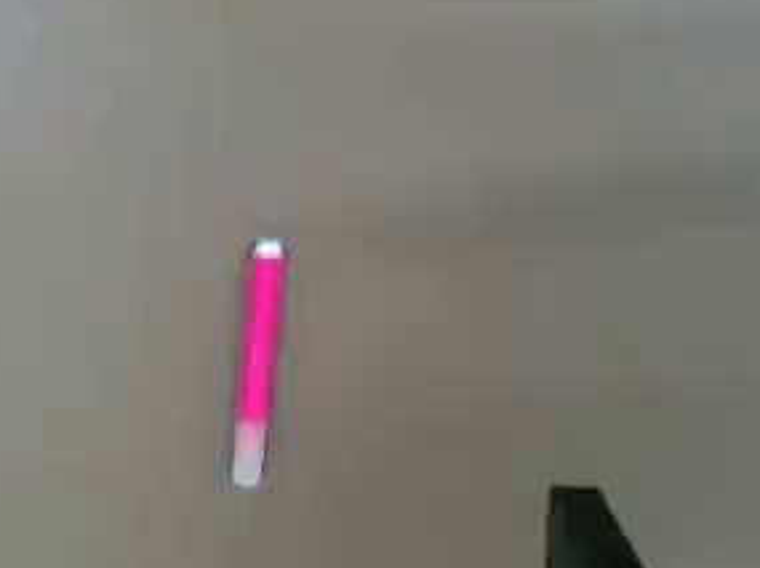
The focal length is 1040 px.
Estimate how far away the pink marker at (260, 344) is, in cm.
56.8
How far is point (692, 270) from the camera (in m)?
0.564
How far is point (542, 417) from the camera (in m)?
0.569
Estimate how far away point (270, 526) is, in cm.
56.7
